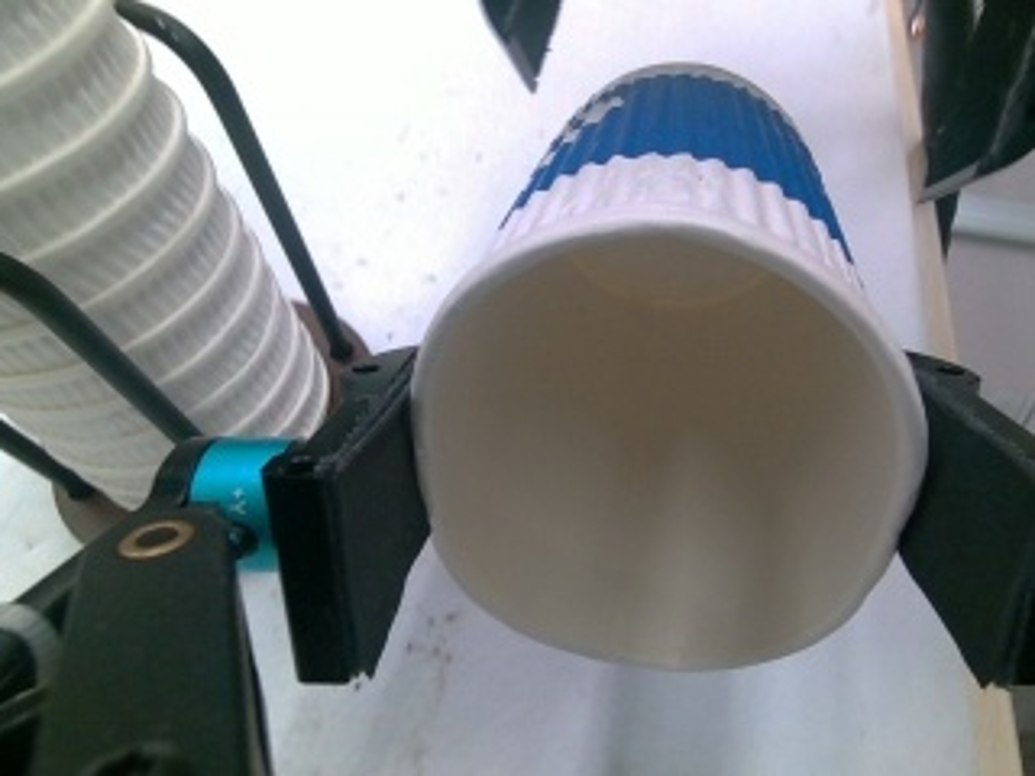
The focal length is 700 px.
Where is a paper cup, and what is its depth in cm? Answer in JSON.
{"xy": [635, 483], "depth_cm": 11.7}
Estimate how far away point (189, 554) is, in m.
0.065
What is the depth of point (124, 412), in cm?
16.9
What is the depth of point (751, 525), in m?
0.103
